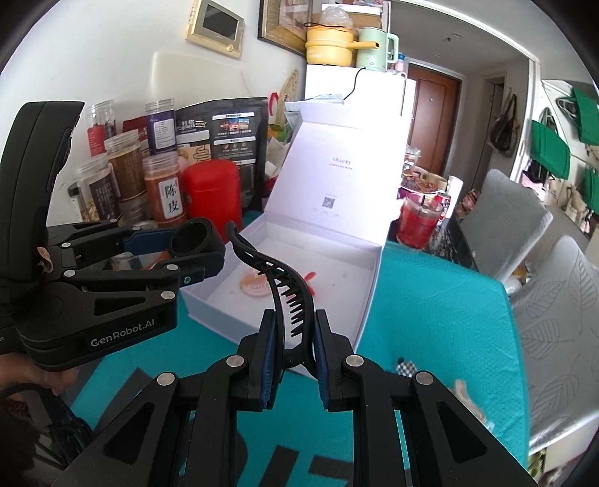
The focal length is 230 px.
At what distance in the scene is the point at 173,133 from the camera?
33.6 centimetres

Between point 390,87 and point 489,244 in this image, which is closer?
point 489,244

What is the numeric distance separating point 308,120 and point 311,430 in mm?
528

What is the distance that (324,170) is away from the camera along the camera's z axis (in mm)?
404

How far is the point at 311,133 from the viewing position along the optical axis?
0.427m

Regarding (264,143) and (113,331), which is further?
(264,143)

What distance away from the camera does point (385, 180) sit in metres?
0.370

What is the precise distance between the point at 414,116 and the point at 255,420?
4.122 meters

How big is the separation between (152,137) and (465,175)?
3470 mm

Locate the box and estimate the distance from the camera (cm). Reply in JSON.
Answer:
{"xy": [359, 270], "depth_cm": 38.9}

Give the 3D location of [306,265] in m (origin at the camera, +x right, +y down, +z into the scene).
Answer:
(0.020, 0.016, 0.394)

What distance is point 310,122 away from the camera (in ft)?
1.423

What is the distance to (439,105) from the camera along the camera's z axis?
2566 millimetres

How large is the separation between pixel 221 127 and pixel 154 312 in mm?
432

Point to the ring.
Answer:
(193, 238)

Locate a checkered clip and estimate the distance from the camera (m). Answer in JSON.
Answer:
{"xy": [406, 366], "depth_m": 0.228}

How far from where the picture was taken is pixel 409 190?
47.8 cm

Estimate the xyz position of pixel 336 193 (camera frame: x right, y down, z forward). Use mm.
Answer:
(73, -108, 390)

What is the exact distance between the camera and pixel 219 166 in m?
0.352

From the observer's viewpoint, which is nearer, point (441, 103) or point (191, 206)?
point (191, 206)
